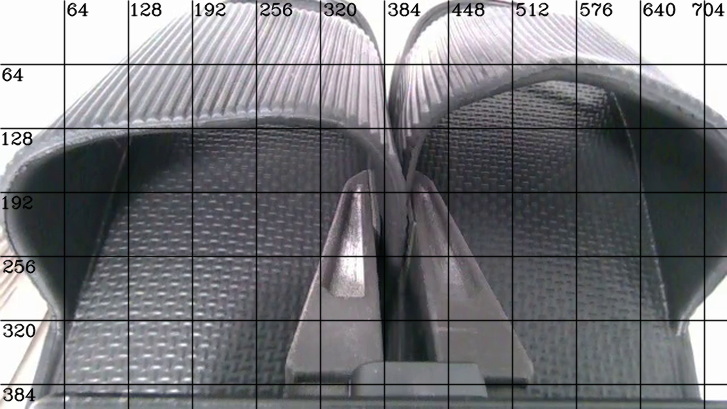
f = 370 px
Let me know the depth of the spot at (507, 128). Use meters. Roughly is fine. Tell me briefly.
The spot at (507, 128) sits about 0.16 m away.

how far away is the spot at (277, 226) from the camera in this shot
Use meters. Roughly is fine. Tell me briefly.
0.14 m, roughly.

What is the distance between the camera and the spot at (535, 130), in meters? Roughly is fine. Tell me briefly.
It's roughly 0.16 m from the lens.

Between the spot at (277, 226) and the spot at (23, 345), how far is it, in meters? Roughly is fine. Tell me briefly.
Around 0.23 m.

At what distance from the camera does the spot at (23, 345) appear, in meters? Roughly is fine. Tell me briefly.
Looks like 0.24 m.

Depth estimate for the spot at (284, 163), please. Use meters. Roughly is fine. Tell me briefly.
Its depth is about 0.15 m.

